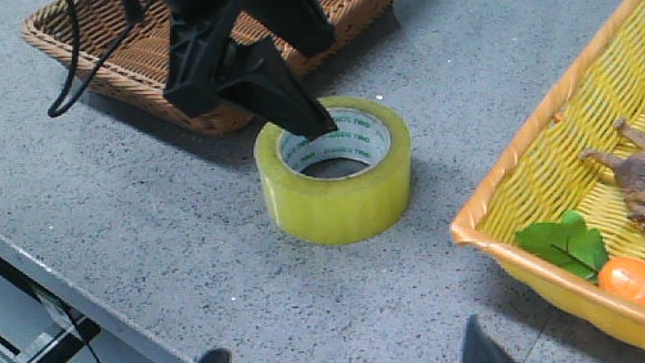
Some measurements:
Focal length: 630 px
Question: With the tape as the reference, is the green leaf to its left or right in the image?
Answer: right

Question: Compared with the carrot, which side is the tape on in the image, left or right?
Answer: left

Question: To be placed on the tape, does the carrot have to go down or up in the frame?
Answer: up

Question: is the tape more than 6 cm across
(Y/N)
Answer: Y

